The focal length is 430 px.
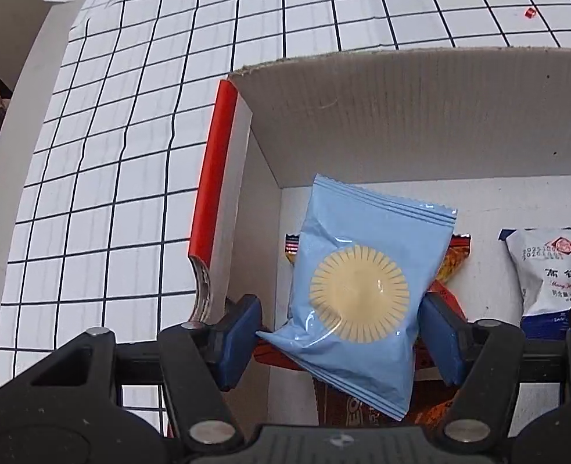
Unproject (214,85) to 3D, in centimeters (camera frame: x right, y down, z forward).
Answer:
(-6.4, -12.5, 35.9)

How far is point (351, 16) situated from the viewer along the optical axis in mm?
358

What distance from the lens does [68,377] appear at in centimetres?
8.6

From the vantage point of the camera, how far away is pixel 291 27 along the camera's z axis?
0.370 meters

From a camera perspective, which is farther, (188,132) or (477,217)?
(188,132)

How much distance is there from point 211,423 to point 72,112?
0.418m

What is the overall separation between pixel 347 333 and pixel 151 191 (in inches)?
9.15

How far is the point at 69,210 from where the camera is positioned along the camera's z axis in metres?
0.343

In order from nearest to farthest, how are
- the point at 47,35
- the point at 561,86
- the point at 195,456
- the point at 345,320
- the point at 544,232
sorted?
1. the point at 195,456
2. the point at 345,320
3. the point at 561,86
4. the point at 544,232
5. the point at 47,35

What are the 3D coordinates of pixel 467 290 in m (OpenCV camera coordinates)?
(0.107, 0.036, 0.240)

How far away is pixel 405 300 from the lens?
5.70 inches

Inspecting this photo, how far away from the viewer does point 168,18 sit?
42.2 centimetres

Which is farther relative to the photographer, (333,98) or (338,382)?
(333,98)

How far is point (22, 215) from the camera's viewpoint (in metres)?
0.357

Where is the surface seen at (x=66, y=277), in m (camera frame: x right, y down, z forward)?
(-0.176, 0.038, 0.316)

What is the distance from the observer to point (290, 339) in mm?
146

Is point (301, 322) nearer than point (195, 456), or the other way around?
point (195, 456)

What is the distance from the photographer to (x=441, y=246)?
0.157 m

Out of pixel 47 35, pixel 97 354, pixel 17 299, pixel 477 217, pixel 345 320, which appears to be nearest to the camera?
pixel 97 354

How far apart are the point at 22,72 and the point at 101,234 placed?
12.73 inches

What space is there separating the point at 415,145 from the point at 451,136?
0.87 inches

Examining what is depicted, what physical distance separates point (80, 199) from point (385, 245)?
28.6 centimetres

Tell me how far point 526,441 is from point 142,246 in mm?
294
